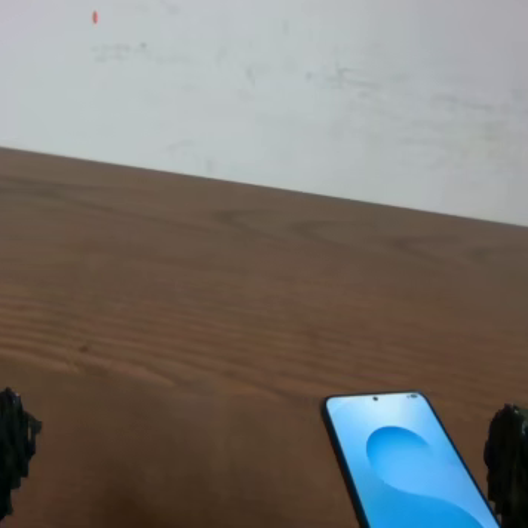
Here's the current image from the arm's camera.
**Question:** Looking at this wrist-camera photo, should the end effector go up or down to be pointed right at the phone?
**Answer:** down

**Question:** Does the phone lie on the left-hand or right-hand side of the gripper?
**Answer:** right

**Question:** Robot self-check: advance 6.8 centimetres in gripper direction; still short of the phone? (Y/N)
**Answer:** Y

